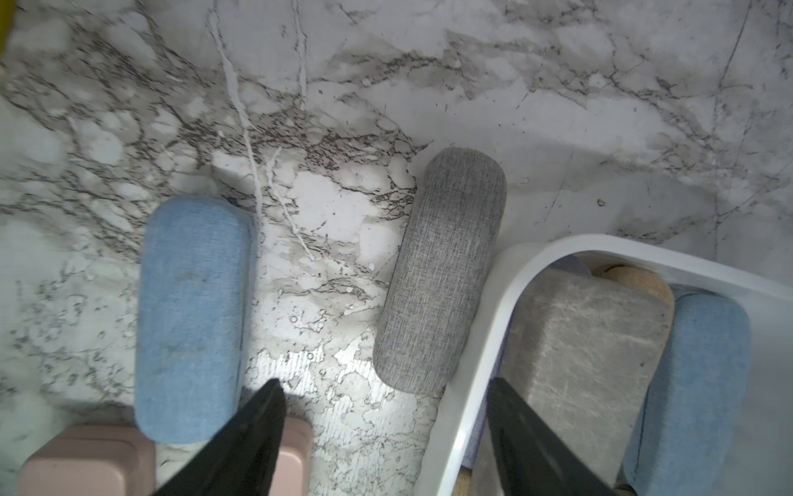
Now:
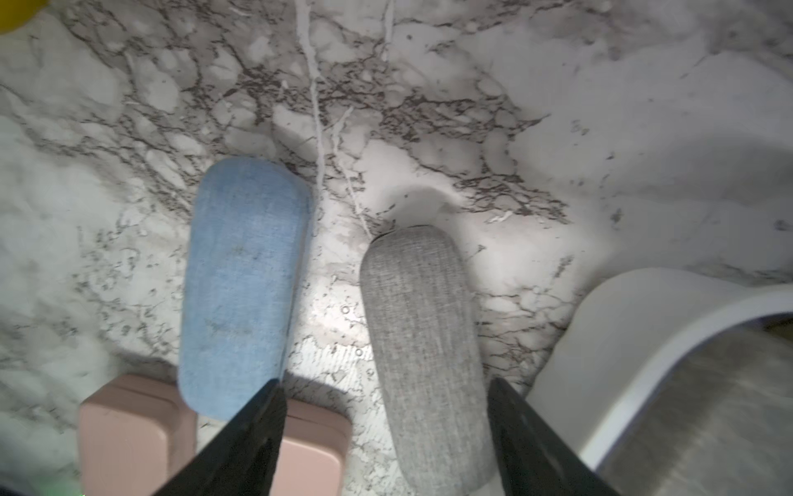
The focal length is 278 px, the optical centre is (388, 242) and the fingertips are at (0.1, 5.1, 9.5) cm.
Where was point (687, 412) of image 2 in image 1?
[535, 335]
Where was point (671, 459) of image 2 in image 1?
[532, 371]
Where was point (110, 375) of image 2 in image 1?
[54, 431]
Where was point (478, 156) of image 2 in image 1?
[386, 176]
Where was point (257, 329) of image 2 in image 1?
[211, 345]
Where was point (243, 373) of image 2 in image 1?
[201, 390]
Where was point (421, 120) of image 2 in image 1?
[338, 153]
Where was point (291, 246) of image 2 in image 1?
[236, 266]
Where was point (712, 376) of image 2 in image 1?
[543, 306]
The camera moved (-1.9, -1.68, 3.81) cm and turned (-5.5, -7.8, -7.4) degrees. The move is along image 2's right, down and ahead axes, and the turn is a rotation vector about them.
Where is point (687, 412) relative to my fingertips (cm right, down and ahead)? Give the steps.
In image 1: (535, 335)
Lens distortion: small
Corrected for the turn = (535, 335) rotated by (5.5, 7.8, 7.4) degrees = (569, 334)
Shift in x = 569 - 687 = -118 px
Pixels from centre = 569 - 388 = 181 px
Depth = (focal length · move right - pixels from centre · move ahead) / shift = (278 · (-1.9) - 181 · 3.81) / (-118) = (-528.2 - 689.61) / (-118) = -1217.81 / (-118) = 10.3 cm
Right of the camera ≈ 11.1 cm
Down from the camera ≈ 5.9 cm
From the fingertips = (right, down, depth) - fingertips = (11.1, 5.9, 10.3) - (0.1, 5.1, 9.5) = (11.0, 0.8, 0.8) cm
Is that point where the fingertips would close? no
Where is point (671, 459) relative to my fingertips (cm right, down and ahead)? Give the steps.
In image 1: (532, 371)
Lens distortion: small
Corrected for the turn = (532, 371) rotated by (5.5, 7.8, 7.4) degrees = (559, 369)
Shift in x = 559 - 671 = -112 px
Pixels from centre = 559 - 388 = 171 px
Depth = (focal length · move right - pixels from centre · move ahead) / shift = (278 · (-1.9) - 171 · 3.81) / (-112) = (-528.2 - 651.51) / (-112) = -1179.71 / (-112) = 10.5 cm
Right of the camera ≈ 10.7 cm
Down from the camera ≈ 7.6 cm
From the fingertips = (right, down, depth) - fingertips = (10.7, 7.6, 10.5) - (0.1, 5.1, 9.5) = (10.6, 2.5, 1.0) cm
Is that point where the fingertips would close? no
